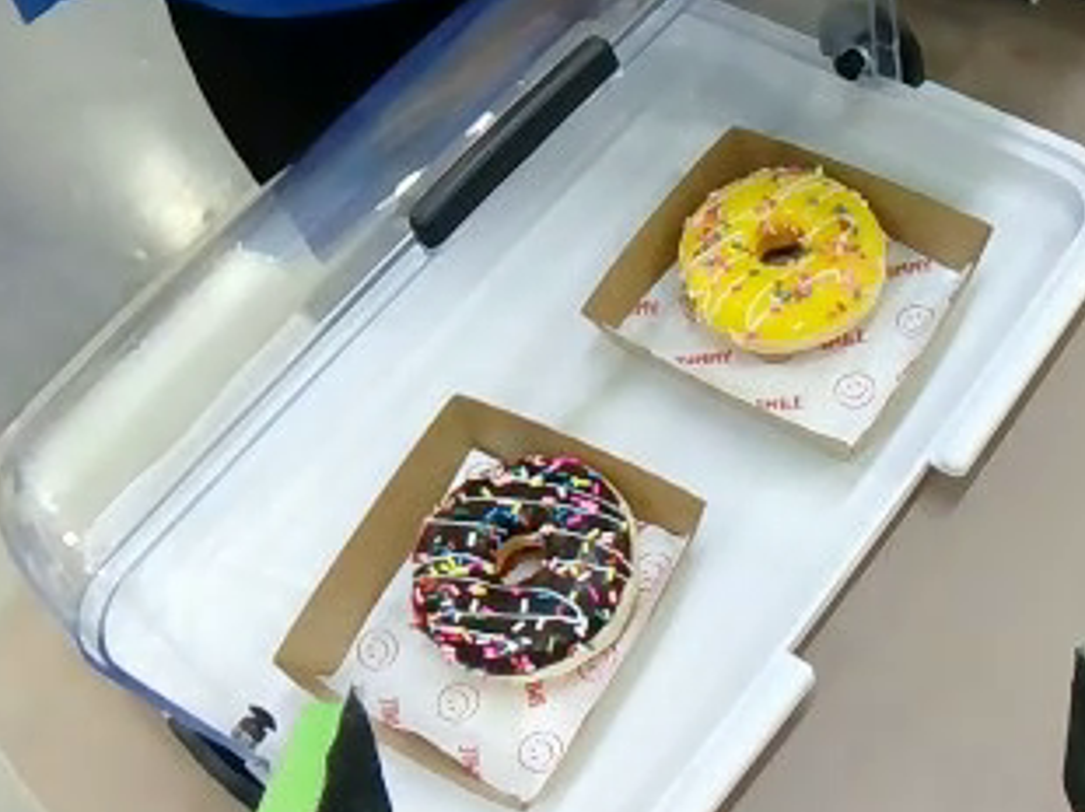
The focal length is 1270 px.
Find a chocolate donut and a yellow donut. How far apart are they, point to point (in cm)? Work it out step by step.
Chocolate donut: at (551, 509), depth ≈ 50.1 cm
Yellow donut: at (785, 253), depth ≈ 57.5 cm
Offset in the image plane ≈ 14.5 cm
Depth offset = 57.5 - 50.1 = 7.4 cm
Total distance = sqrt(offset in the image plane^2 + depth offset^2) = sqrt(14.5^2 + 7.4^2) = 16.3 cm
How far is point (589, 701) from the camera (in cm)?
47.6
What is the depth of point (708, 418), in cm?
55.1
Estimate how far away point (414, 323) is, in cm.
60.9
